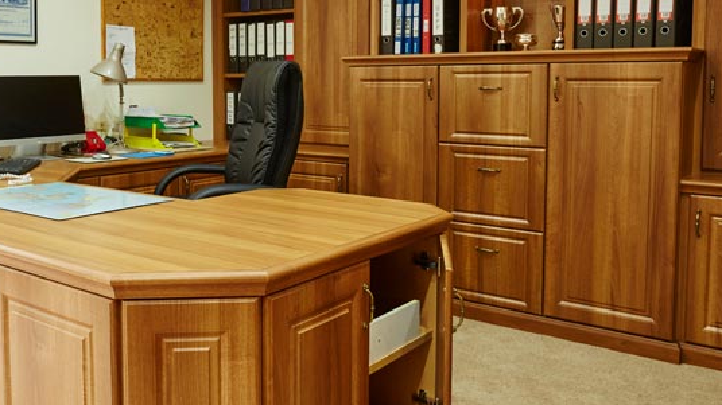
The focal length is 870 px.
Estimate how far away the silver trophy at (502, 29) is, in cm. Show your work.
Edges: (502, 5), (502, 51)
Actual size ≈ 23.1 cm
Size in the image = 51 - 5 = 46 px
Distance from the camera = focal length × actual size / size in the image = 870 × 23.1 / 46 = 436.9 cm
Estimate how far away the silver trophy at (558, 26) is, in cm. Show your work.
Edges: (557, 3), (557, 50)
Actual size ≈ 22.2 cm
Size in the image = 50 - 3 = 47 px
Distance from the camera = focal length × actual size / size in the image = 870 × 22.2 / 47 = 410.9 cm
